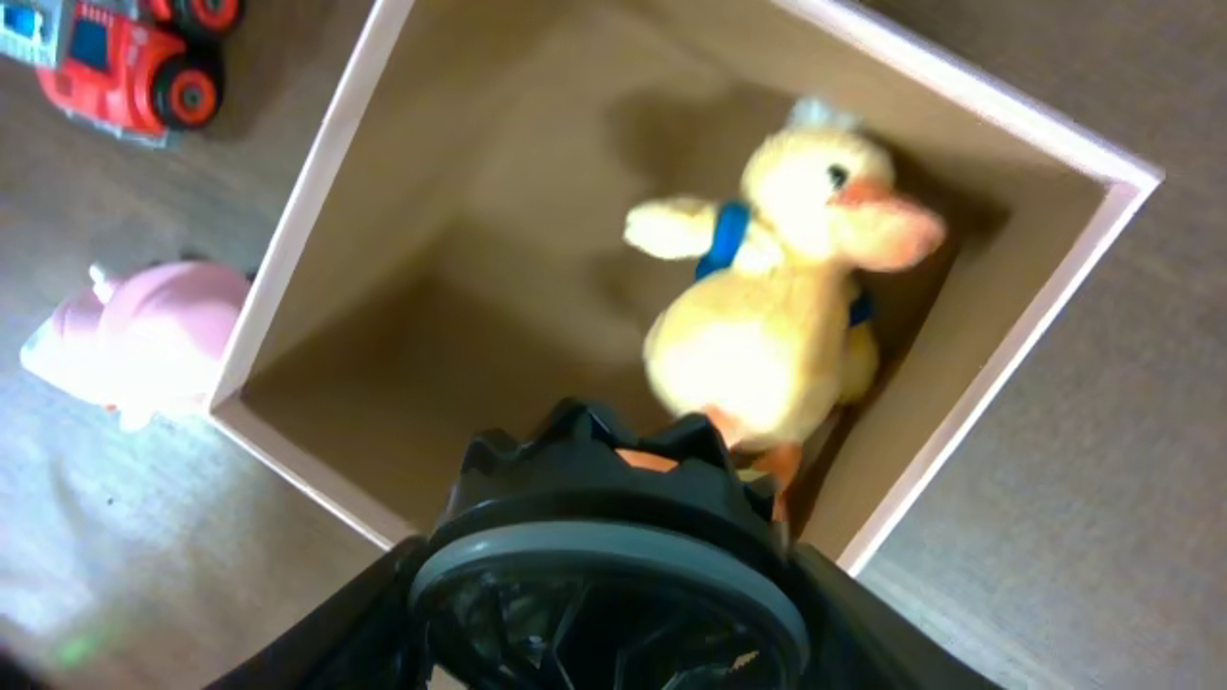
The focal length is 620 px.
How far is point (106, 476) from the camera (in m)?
0.336
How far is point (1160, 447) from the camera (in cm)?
22.9
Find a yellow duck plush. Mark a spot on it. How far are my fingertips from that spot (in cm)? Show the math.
Where the fingertips would meet: pixel (606, 571), depth ≈ 9.5 cm
Yellow duck plush: pixel (756, 357), depth ≈ 19.6 cm
Ahead = object depth − fingertip depth = 19.6 − 9.5 = 10.1 cm
Right of the fingertips ≈ 4.7 cm
Down from the fingertips ≈ -3.0 cm
Distance = √(ahead² + right² + down²) = √(10.1² + 4.7² + (-3.0)²) = 11.5 cm
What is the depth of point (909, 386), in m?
0.194
